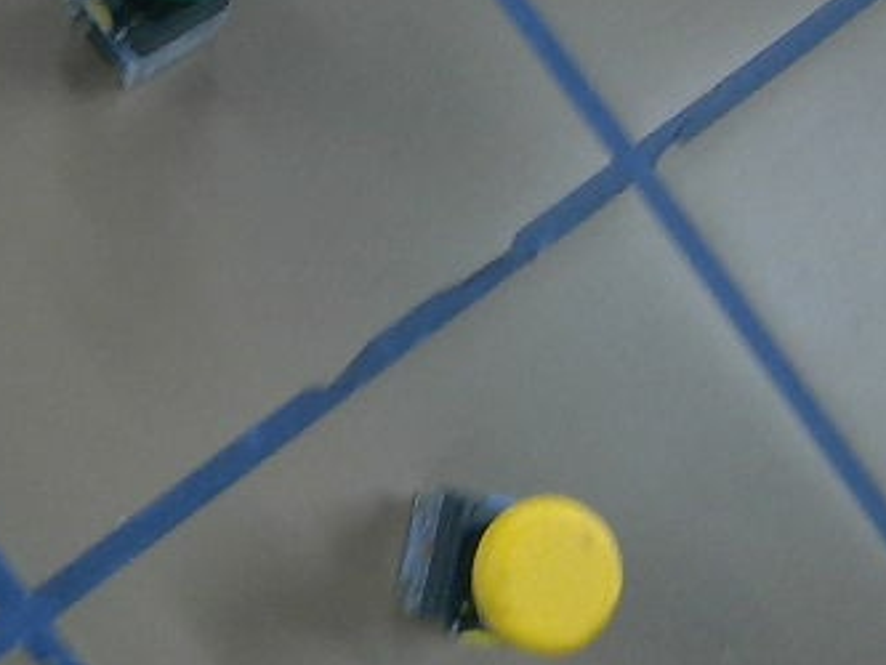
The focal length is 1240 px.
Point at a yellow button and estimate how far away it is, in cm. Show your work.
Pixel: (549, 567)
Opposite edges: (546, 496), (546, 653)
Size in pixels = 653 − 496 = 157 px
Real size ≈ 3.7 cm
Depth = focal length × real size / size in pixels = 1240 × 3.7 / 157 = 29.2 cm
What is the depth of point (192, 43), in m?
0.36
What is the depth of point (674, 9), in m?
0.42
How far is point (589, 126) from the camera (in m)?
0.40
